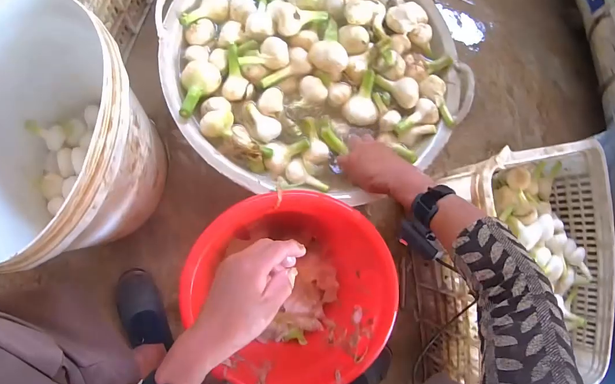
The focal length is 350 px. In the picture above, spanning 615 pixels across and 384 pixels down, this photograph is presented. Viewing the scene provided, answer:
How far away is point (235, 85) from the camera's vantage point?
0.54 m

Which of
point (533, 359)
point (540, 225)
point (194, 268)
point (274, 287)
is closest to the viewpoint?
point (533, 359)

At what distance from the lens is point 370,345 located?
1.515ft

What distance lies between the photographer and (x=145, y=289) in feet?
1.93

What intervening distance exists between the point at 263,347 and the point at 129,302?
0.26 m

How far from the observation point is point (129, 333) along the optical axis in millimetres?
561

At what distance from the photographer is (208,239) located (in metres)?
0.43

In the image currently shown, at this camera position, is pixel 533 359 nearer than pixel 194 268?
Yes

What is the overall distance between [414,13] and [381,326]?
54.2cm

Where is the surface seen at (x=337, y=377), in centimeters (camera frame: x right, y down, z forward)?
(4.3, 26.0, 44.4)

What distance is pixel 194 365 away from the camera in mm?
280

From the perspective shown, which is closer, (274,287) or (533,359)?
(533,359)

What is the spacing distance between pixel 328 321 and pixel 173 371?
35.5 cm

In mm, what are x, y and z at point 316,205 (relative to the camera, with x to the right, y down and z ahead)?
(12, 18, 471)

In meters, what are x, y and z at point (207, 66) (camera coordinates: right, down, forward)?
(-0.158, -0.199, 0.518)

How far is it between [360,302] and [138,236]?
420 mm

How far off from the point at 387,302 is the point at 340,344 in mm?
117

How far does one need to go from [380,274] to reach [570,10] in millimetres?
1222

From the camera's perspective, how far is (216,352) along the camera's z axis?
11.26 inches

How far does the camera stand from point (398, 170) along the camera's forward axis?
47.5 cm

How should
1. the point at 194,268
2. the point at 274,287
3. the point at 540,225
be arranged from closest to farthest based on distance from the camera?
the point at 274,287
the point at 194,268
the point at 540,225

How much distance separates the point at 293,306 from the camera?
0.58 metres
